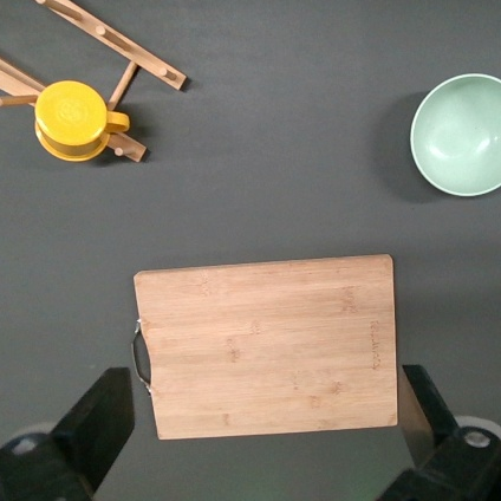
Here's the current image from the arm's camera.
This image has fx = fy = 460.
<question>Before I do anything, I need to know how wide the wooden cutting board is.
[a] 326 mm
[b] 150 mm</question>
<answer>[a]</answer>
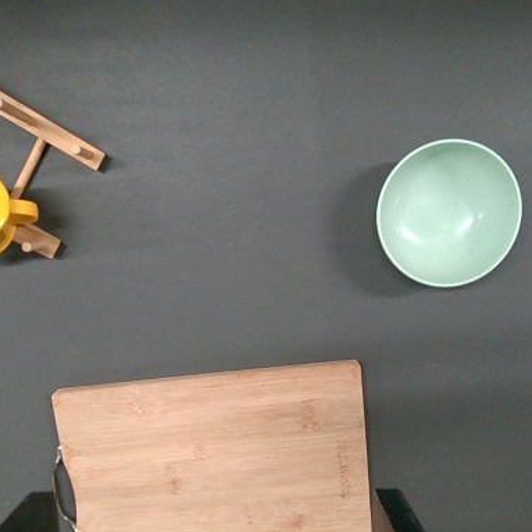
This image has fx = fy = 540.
<question>Before I do anything, I need to know how wide the mint-green bowl is.
[a] 195 mm
[b] 134 mm
[c] 64 mm
[d] 93 mm</question>
<answer>[b]</answer>
